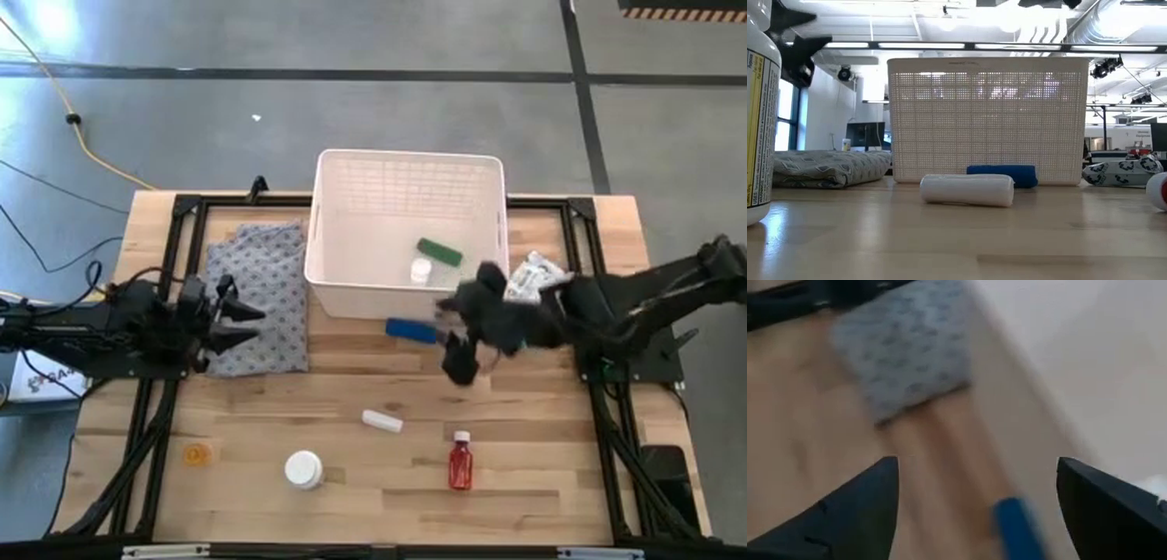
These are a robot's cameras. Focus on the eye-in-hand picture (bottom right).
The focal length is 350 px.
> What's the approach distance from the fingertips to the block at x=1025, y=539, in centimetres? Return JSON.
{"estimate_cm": 18}
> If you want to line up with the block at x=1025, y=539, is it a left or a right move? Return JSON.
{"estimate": "right"}
